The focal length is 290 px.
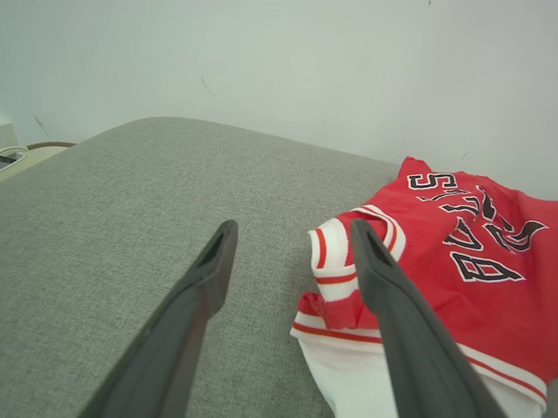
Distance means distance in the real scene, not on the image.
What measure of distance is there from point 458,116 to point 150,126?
0.531 metres

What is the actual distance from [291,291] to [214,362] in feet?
0.207

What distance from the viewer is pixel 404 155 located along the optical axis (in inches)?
22.44

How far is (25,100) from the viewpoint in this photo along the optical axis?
0.642 m

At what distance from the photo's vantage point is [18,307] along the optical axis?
6.59 inches

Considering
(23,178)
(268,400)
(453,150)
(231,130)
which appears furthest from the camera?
(453,150)

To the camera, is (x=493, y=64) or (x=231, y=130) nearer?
(x=231, y=130)

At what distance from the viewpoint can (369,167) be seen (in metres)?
0.374

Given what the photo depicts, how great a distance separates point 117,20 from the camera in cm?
52.8

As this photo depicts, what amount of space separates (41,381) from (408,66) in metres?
0.598

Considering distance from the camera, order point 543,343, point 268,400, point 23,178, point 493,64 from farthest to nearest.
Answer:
point 493,64
point 23,178
point 543,343
point 268,400

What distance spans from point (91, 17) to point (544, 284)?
0.776 meters

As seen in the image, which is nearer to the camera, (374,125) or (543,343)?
(543,343)

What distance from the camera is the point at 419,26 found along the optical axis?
0.457m

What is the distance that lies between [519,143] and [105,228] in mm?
682

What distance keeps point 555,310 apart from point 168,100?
0.654m

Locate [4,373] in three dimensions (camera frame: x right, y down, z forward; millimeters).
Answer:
(-139, 84, 143)

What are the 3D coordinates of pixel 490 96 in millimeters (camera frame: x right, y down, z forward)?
(381, -203, 491)

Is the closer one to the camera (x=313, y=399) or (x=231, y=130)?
(x=313, y=399)

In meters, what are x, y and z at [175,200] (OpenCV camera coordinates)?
(-0.091, -0.008, 0.253)

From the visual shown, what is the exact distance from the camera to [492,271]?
22.0cm

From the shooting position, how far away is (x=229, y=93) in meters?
0.564

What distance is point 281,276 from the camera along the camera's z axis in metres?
0.202
